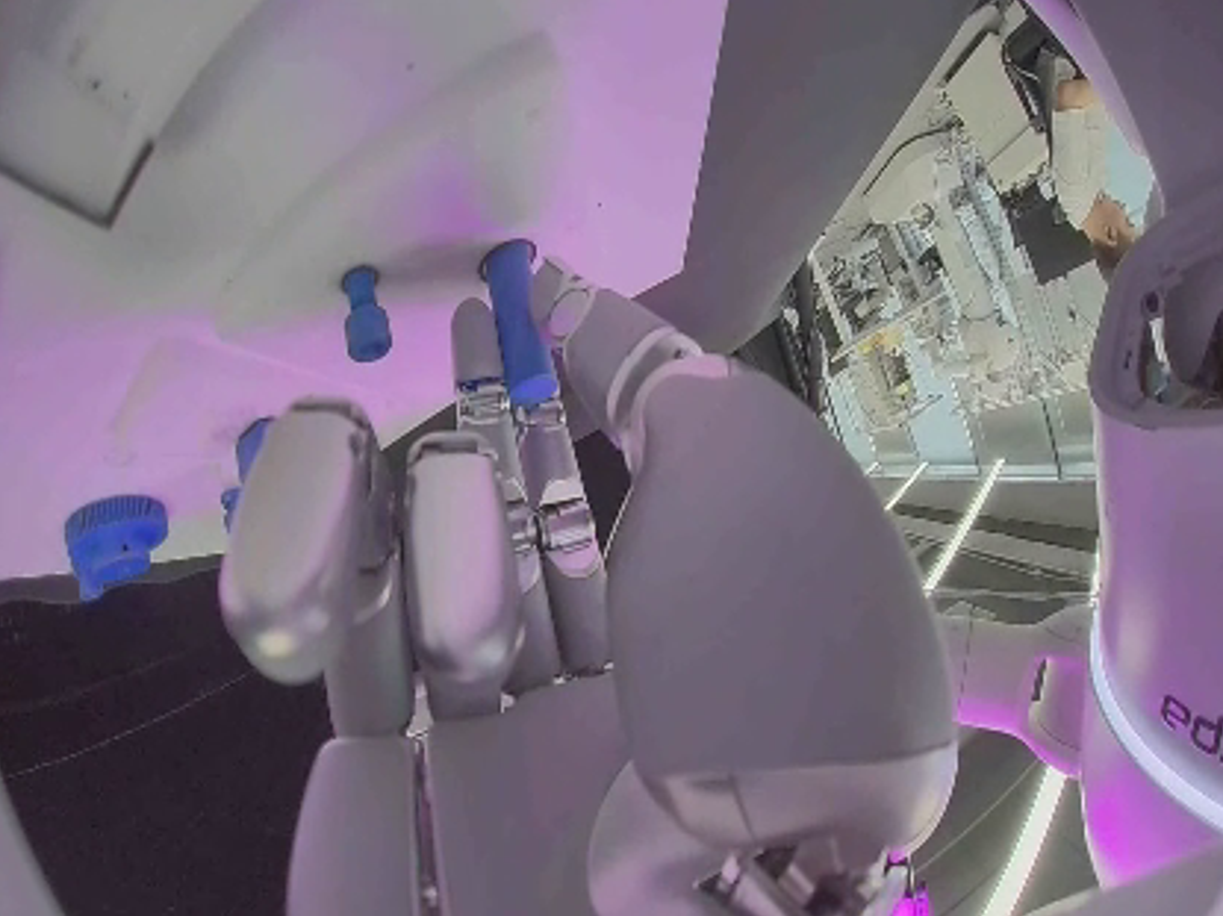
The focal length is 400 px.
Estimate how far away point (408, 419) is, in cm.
21.9
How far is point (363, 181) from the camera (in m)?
0.077
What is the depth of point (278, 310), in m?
0.090
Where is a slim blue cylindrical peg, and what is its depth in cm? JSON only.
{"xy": [514, 322], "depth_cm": 12.6}
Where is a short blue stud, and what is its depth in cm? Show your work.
Location: (363, 310)
Edges: (364, 266), (369, 360)
Size in the image = sqrt((369 - 364)^2 + (360 - 266)^2) = 94 px
Physical size: about 2.3 cm
Distance from the camera = focal length * physical size / size in the image = 400 * 2.3 / 94 = 9.8 cm
